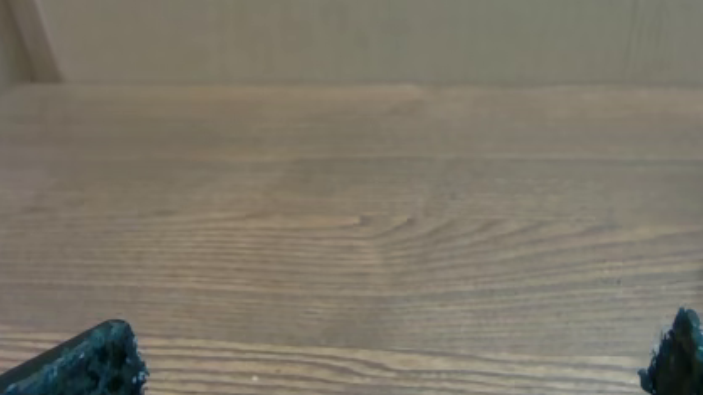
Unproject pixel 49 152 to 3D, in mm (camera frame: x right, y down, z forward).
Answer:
(-280, -44, 539)

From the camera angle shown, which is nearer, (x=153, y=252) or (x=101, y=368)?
(x=101, y=368)

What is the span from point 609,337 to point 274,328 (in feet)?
0.615

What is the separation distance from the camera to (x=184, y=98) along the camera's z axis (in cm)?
62.2

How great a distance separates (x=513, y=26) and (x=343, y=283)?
0.357 metres

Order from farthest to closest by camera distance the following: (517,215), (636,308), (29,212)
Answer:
1. (29,212)
2. (517,215)
3. (636,308)

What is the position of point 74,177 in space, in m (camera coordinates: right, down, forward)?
(-0.235, -0.018, 0.494)

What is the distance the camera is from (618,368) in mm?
273

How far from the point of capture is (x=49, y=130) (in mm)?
583

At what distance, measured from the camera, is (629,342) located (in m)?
0.286

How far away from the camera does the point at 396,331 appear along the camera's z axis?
0.312m

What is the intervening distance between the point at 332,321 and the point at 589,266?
6.49 inches

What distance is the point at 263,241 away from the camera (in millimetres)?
394

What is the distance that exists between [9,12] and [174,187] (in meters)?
0.379

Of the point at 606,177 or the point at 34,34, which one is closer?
the point at 606,177

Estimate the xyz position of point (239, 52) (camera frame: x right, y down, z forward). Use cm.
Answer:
(-12.6, -16.6, 63.2)

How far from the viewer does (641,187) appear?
1.312ft

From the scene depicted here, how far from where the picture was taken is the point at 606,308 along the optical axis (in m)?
0.307

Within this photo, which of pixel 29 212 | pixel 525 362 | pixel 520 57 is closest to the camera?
pixel 525 362

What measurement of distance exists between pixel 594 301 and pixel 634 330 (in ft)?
0.091

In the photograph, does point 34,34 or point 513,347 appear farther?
point 34,34

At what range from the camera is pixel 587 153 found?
446mm

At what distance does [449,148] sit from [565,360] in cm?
23.4
